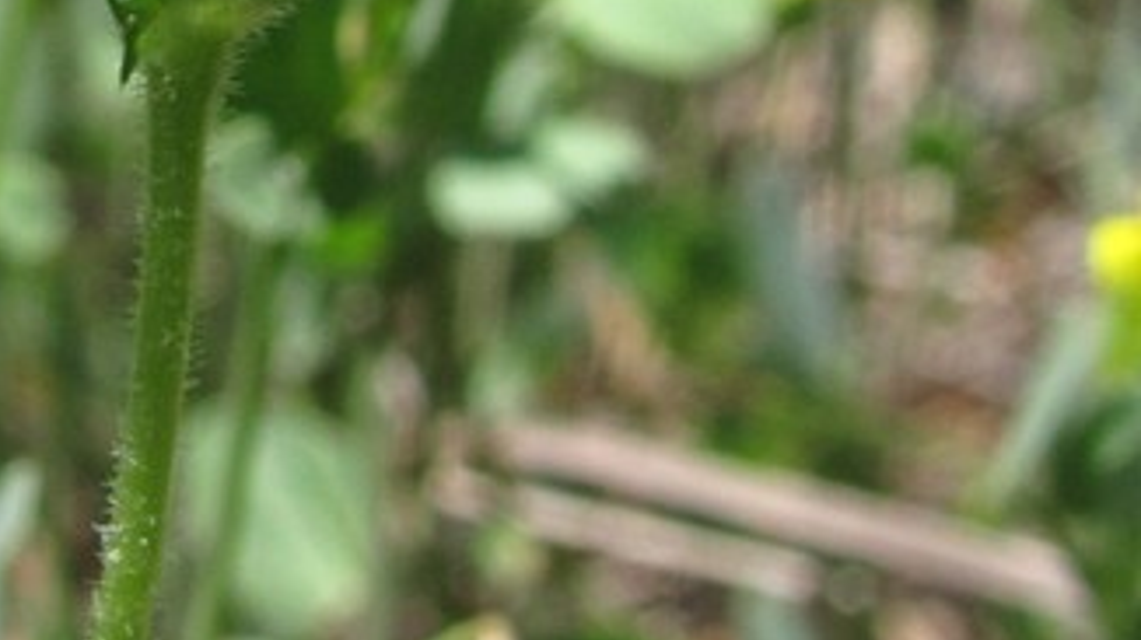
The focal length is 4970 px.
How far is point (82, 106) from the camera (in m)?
0.341
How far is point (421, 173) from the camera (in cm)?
27.5
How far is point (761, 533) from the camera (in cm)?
30.4
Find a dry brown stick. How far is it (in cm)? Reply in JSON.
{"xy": [796, 512], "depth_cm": 30.5}
